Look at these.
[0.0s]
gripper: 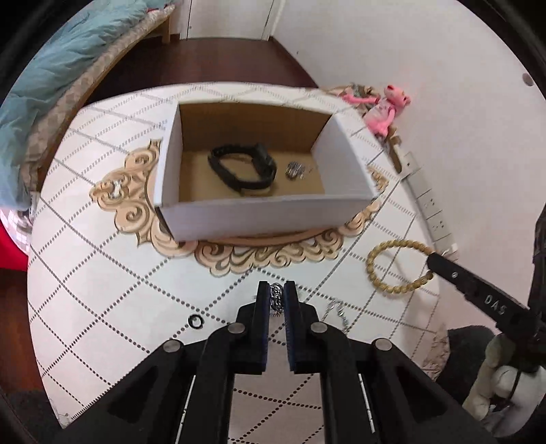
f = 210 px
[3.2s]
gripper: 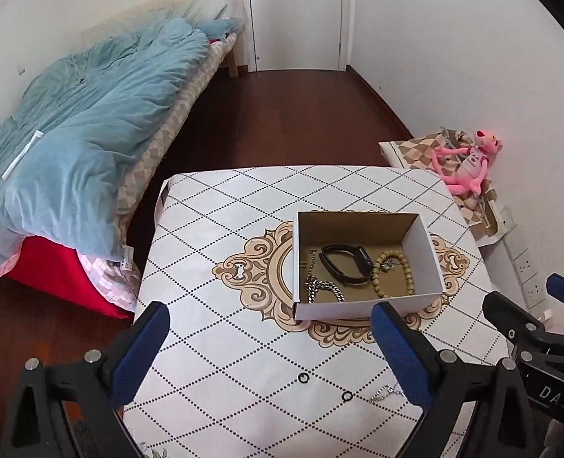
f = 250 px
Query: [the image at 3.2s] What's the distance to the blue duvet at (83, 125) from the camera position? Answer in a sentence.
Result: Relative to the camera, the blue duvet at (83, 125) sits at a depth of 0.350 m.
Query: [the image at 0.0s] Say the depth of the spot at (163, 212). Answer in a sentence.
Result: Relative to the camera, the spot at (163, 212) sits at a depth of 0.128 m.
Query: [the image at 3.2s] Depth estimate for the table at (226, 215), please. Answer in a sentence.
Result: Measured from the camera, the table at (226, 215) is 0.406 m away.
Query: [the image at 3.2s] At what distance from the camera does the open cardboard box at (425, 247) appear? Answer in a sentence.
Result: The open cardboard box at (425, 247) is at a depth of 0.293 m.
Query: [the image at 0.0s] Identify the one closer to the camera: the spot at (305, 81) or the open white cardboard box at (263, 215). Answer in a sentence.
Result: Of the spot at (305, 81) and the open white cardboard box at (263, 215), the camera is closer to the open white cardboard box at (263, 215).
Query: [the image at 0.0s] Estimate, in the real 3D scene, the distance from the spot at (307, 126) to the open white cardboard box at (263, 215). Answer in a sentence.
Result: The distance of the spot at (307, 126) from the open white cardboard box at (263, 215) is about 0.141 m.
